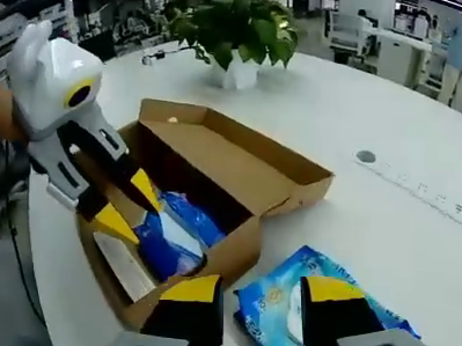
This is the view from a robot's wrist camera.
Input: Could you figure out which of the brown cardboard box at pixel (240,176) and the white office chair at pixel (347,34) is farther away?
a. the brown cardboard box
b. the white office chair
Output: b. the white office chair
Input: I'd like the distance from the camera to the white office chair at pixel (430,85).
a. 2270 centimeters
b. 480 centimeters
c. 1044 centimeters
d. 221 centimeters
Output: d. 221 centimeters
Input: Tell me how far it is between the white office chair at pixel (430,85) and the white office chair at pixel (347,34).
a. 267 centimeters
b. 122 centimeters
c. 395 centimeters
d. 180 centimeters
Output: b. 122 centimeters
